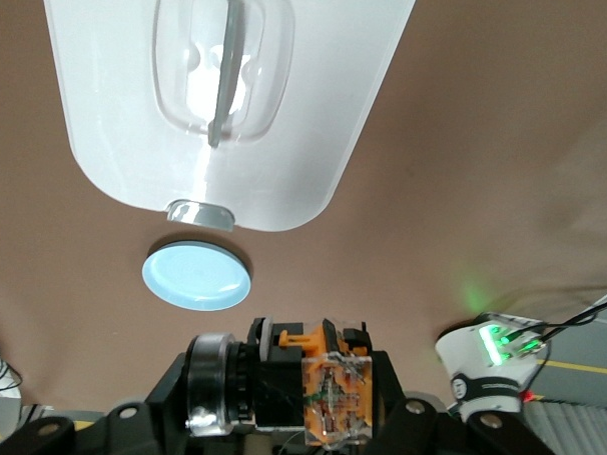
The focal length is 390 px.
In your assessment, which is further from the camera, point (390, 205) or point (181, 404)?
point (390, 205)

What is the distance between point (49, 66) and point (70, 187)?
0.181 meters

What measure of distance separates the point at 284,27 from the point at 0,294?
78.2cm

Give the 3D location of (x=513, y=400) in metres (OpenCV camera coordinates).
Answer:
(0.383, 0.316, 0.698)

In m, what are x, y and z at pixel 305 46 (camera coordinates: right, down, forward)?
(0.001, -0.128, 0.271)

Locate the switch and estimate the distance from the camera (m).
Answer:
[200,215], 0.382 m

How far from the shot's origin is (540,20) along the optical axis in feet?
1.324

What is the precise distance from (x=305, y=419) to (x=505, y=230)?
1.949 feet

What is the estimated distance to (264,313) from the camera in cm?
78.3

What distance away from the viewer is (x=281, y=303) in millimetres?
758

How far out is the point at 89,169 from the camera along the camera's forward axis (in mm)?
350

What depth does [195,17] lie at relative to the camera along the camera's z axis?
0.852 feet

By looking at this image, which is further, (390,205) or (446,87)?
(390,205)

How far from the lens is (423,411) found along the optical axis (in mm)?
108

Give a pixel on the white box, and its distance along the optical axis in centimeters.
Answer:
[115,134], 32.3 centimeters

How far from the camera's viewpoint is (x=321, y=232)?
2.037 ft

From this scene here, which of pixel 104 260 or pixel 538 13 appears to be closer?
pixel 538 13

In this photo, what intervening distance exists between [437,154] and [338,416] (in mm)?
455

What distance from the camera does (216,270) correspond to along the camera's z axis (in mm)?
678
